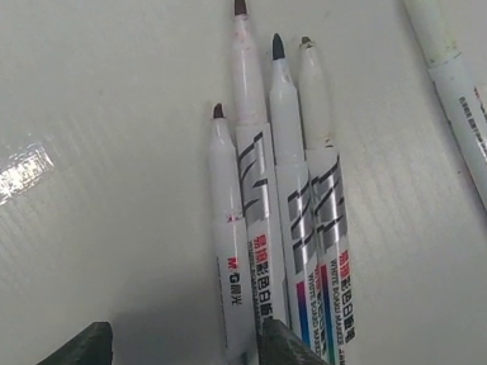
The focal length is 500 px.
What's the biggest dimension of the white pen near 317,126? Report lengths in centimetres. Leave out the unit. 9.3
